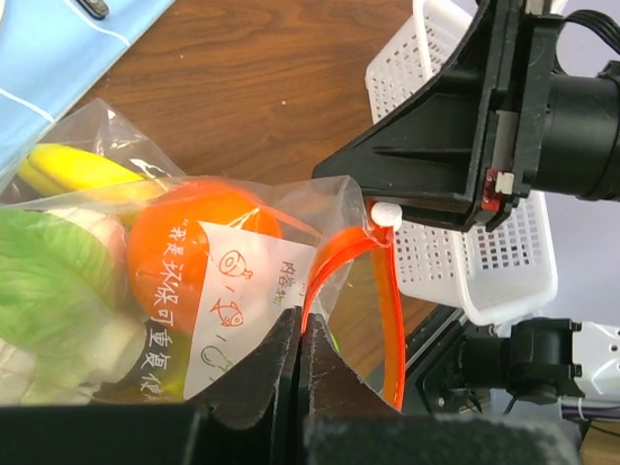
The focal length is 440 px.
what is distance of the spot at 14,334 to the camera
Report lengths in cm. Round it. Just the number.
19

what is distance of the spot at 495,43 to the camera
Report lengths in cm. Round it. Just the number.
19

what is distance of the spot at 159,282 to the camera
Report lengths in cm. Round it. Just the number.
17

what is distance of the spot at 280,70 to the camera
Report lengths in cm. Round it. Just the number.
44

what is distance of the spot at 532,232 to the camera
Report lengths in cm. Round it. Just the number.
58

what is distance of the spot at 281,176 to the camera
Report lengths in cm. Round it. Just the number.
41

